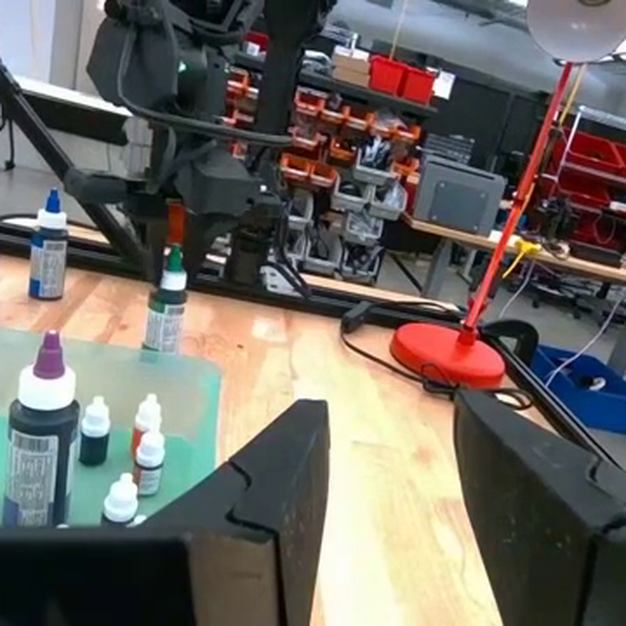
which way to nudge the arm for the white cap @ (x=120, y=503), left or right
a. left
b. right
a. left
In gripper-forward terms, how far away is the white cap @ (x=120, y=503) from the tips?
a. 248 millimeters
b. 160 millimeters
b. 160 millimeters
